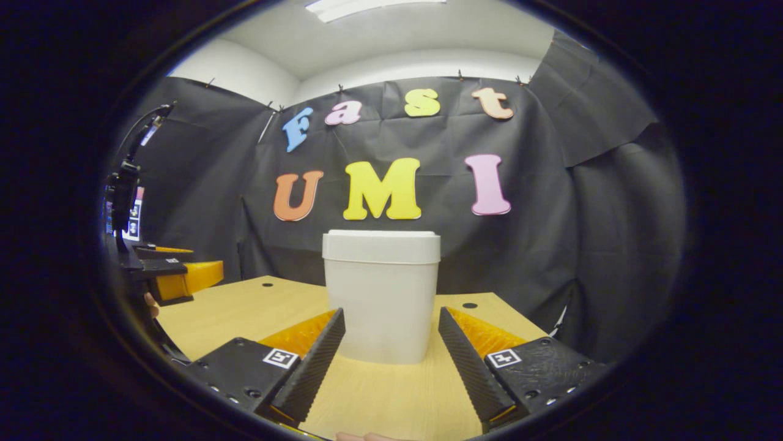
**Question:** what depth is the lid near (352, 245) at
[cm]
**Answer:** 30.0

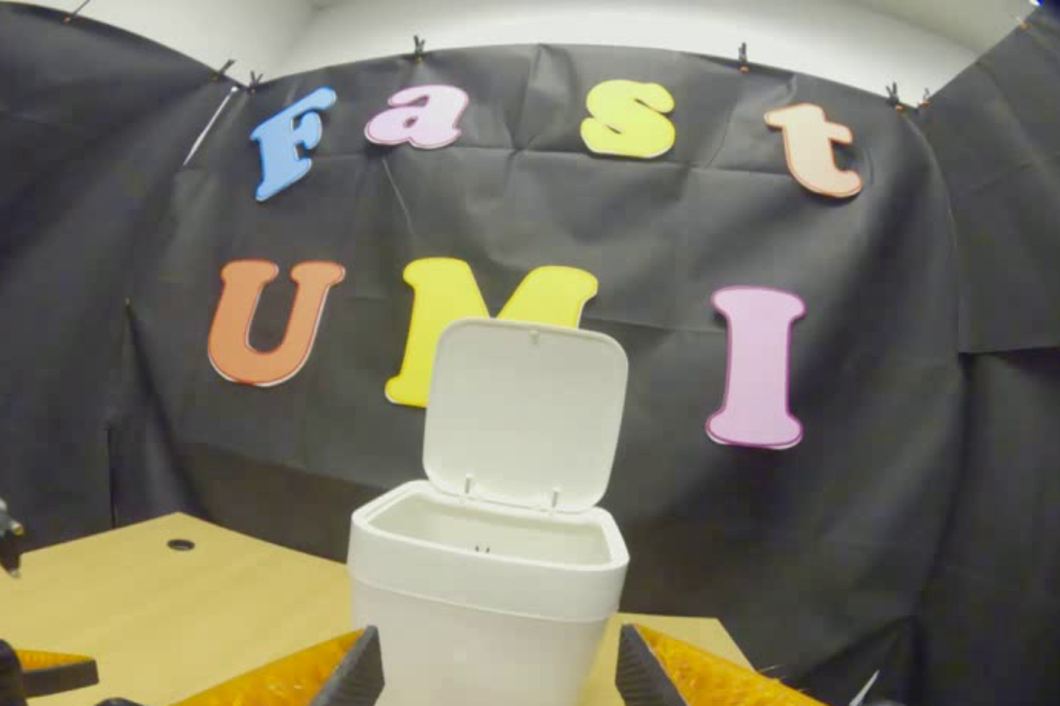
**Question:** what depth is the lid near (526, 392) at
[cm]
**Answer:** 48.5

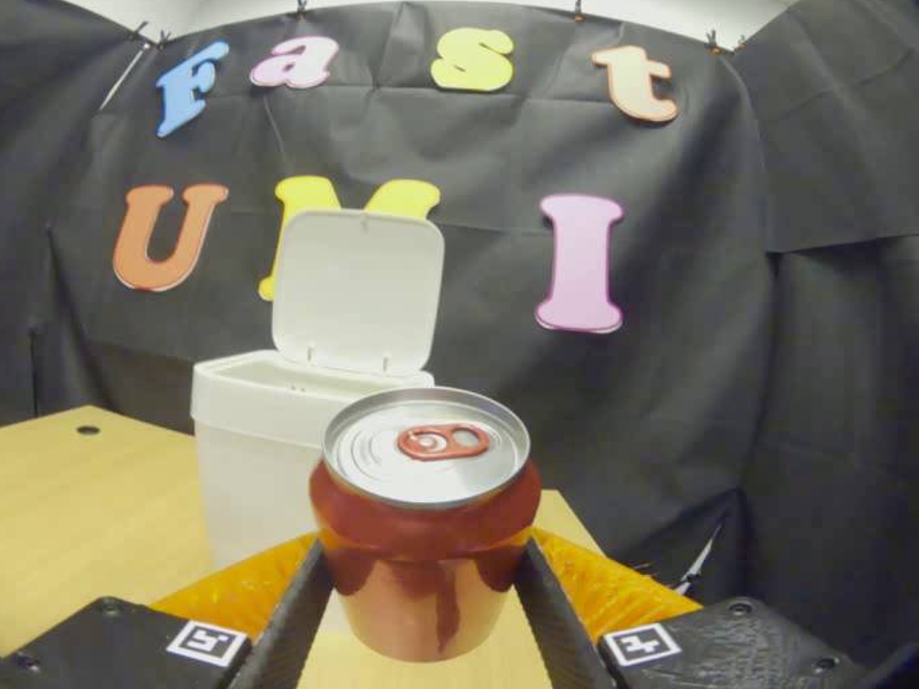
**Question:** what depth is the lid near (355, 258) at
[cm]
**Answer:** 47.7

